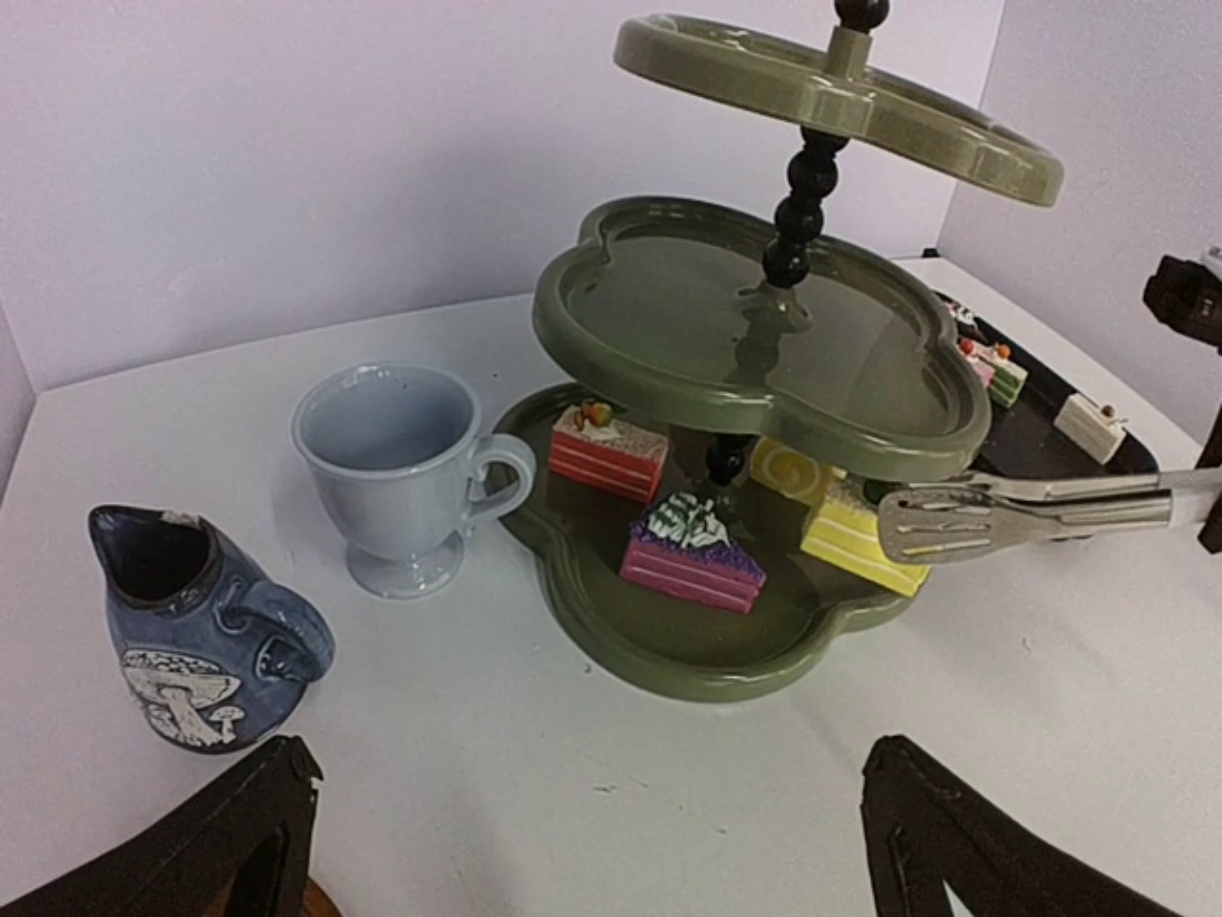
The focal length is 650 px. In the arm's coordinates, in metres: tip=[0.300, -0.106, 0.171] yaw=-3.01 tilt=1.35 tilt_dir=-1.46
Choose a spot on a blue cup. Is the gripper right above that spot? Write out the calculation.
Blue cup: at (193, 633)
Where the gripper would land: below the image
Offset right in the image: about -0.144 m
Offset up in the image: about 0.082 m
Image right, in the arm's axes = (cos(yaw), sin(yaw)) = (cos(-3.01), sin(-3.01)) = (-0.991, -0.131)
Image up, in the arm's axes = (-sin(yaw), cos(yaw)) = (0.131, -0.991)
Move = offset right * image right + offset up * image up = -0.144 * (-0.991, -0.131) + 0.082 * (0.131, -0.991) = (0.153, -0.062) m
Goal = tip + move = (0.300, -0.106) + (0.153, -0.062) = (0.453, -0.168) m
Length of the move = sqrt(0.153^2 + (-0.062)^2) = 0.165 m
Lined up (within 0.02 m)? 0.165 >= 0.02, so no
